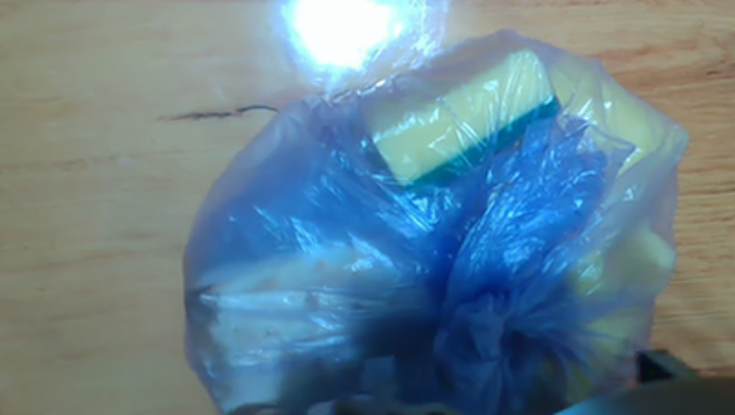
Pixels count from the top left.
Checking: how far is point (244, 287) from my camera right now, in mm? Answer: 334
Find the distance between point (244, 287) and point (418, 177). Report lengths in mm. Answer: 83
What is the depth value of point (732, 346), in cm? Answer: 43.8
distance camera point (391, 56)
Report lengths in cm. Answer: 42.0
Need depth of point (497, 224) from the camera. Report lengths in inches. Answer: 12.2
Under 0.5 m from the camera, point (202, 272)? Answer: yes
